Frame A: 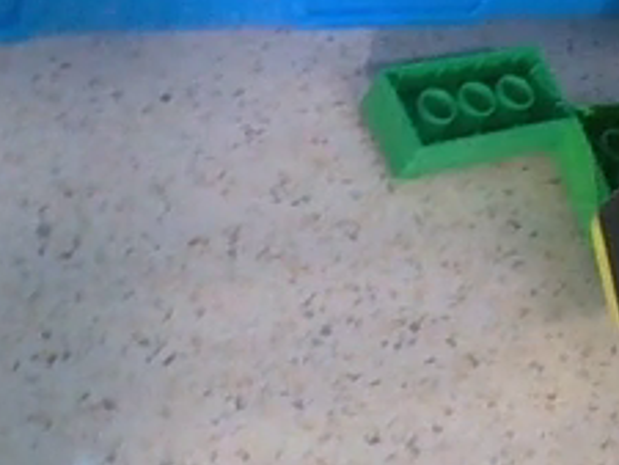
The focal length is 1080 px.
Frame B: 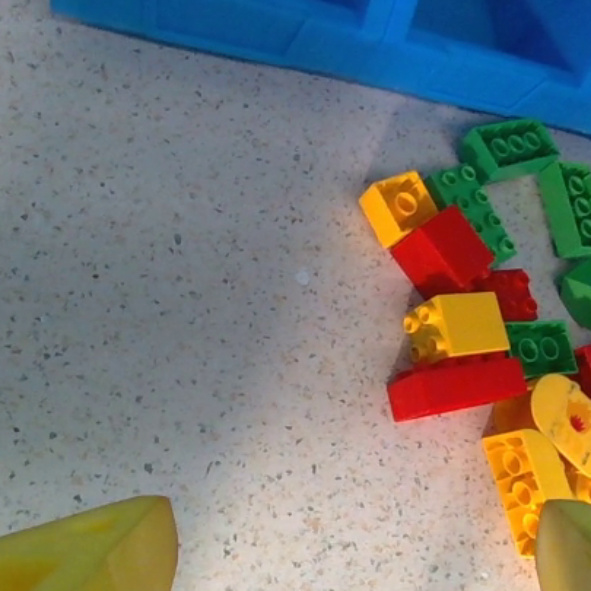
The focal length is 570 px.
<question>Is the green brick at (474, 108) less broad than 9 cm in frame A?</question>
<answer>yes</answer>
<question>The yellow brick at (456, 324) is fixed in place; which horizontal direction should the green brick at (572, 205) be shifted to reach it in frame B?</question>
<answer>left</answer>
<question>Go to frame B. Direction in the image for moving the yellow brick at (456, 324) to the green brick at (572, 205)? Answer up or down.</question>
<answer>up</answer>
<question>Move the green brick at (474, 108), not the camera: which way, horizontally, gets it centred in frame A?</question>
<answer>left</answer>
